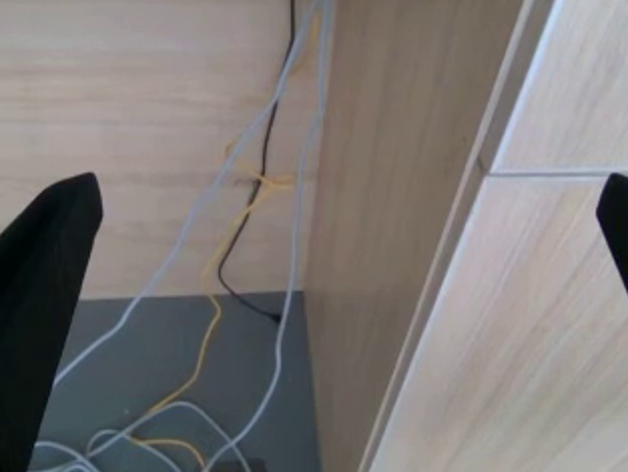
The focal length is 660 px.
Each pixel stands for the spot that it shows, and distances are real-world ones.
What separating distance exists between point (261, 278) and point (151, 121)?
39.5 cm

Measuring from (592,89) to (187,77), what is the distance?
66.8 centimetres

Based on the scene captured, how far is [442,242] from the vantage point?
44.8 centimetres

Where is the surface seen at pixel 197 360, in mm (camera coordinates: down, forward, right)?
(221, 1165, -201)

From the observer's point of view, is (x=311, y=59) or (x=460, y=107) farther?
(x=311, y=59)

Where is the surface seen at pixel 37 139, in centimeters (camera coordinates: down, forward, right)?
(-13.5, 94.4, -39.3)

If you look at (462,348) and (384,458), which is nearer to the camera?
(462,348)

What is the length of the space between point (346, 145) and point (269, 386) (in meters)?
0.533

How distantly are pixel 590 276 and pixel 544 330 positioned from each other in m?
0.065

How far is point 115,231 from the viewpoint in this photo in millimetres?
1106

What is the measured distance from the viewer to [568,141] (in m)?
0.330

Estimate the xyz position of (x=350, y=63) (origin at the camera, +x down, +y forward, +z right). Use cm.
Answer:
(-18.4, 71.7, 4.0)

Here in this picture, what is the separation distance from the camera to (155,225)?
1.098 meters

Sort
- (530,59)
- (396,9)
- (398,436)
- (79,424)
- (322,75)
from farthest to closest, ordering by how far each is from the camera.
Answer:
(79,424) > (322,75) > (398,436) > (396,9) > (530,59)

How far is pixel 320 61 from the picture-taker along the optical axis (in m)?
0.826

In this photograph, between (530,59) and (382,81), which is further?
(382,81)

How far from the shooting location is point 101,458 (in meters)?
1.063

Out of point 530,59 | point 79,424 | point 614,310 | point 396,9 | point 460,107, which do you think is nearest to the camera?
point 530,59

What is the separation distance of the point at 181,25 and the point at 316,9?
0.558 ft

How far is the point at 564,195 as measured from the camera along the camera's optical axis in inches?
14.75

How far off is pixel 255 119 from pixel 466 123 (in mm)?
582

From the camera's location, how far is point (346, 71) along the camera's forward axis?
742 millimetres

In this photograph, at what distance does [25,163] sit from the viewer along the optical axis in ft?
3.199
